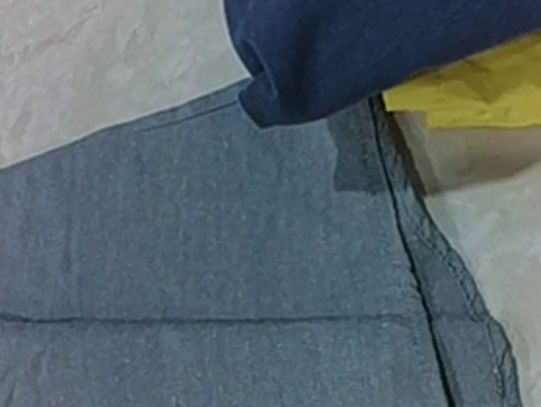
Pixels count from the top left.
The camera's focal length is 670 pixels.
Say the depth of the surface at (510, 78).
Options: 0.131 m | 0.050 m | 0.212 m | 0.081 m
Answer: 0.212 m
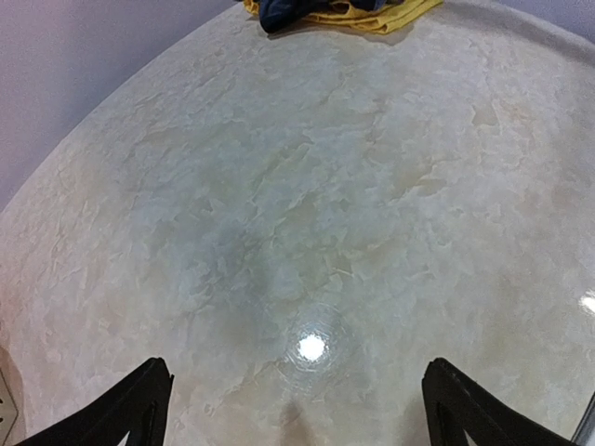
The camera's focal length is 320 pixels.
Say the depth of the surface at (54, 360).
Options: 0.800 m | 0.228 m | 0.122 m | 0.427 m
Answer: 0.228 m
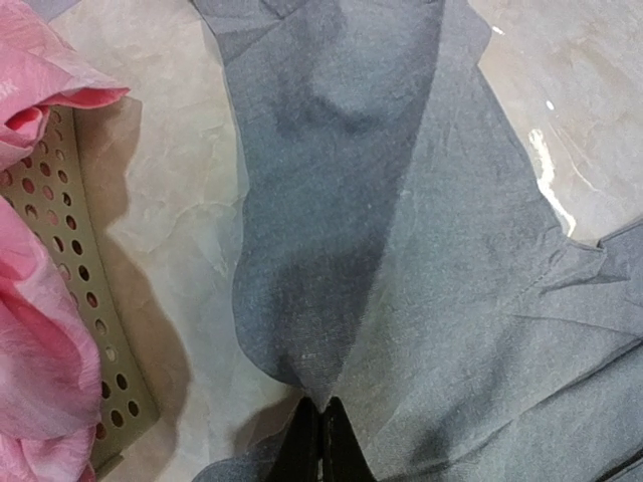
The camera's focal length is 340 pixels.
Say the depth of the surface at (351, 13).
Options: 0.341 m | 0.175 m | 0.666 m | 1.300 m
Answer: 0.175 m
